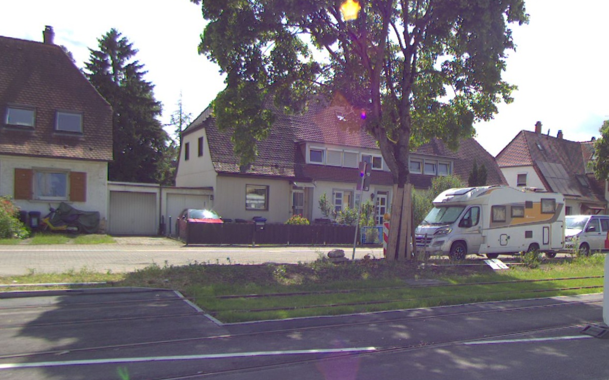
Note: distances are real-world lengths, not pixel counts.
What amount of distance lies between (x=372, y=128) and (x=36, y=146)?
1730 centimetres

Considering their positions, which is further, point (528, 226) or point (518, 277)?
point (528, 226)

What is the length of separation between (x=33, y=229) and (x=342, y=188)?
16.5m

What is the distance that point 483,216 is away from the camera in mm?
18235

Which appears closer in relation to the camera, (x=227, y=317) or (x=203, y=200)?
(x=227, y=317)

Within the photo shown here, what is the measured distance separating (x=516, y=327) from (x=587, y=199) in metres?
42.5

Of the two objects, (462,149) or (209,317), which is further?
(462,149)

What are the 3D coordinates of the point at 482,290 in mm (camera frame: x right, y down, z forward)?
(3875, 2088, 10658)

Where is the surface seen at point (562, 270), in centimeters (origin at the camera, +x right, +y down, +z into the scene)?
(827, 245, 1549)

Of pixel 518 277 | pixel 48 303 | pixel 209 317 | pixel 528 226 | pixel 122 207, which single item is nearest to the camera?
pixel 209 317

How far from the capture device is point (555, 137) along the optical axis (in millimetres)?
48646

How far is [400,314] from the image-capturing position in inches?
321

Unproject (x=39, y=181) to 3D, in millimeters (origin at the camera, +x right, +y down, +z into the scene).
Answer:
(-12297, -304, 25595)

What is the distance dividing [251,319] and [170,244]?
13804 mm

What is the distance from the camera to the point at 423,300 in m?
9.43

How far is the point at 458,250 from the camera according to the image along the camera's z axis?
17.6m

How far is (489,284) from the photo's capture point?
11895 millimetres

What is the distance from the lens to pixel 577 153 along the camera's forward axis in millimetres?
48791

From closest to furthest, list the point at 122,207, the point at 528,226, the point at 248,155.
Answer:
the point at 248,155
the point at 528,226
the point at 122,207

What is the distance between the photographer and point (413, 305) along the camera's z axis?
915 cm

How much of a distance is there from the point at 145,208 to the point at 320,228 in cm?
949

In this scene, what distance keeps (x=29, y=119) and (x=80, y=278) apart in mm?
22211

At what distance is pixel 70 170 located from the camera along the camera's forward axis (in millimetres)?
25527
